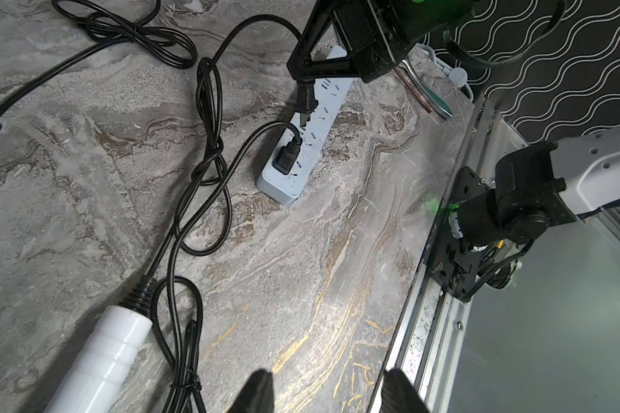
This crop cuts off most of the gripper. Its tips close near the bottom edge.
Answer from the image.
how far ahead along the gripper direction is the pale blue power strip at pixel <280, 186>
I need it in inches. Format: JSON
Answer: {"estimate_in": 9}
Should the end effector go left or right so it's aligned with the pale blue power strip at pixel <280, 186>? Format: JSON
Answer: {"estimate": "left"}
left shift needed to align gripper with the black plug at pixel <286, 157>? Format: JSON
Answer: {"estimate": true}
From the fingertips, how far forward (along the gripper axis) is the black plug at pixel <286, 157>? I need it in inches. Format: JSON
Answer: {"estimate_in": 10}
